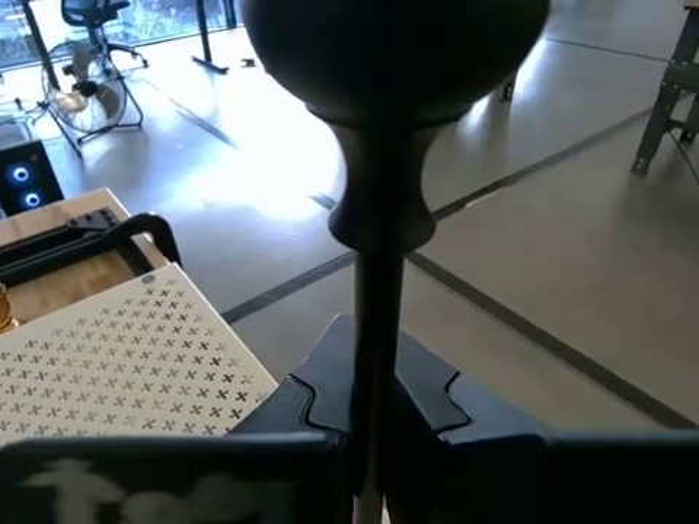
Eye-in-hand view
distance between the spot at <581, 384> and the spot at <315, 259> (feet) = 3.5
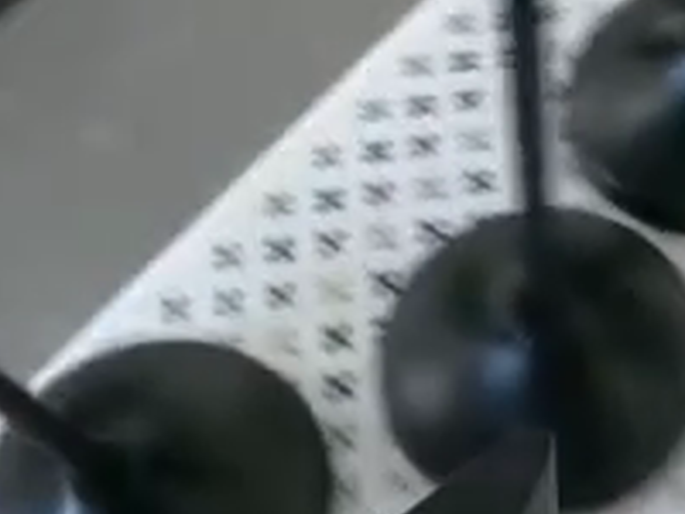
distance between the spot at <5, 125> and the spot at <385, 193> (feet) = 4.6
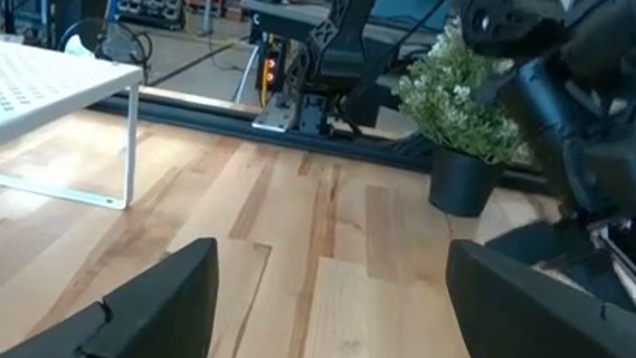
distance between the spot at <216, 189> and the spot at <171, 273> (feet) = 1.6
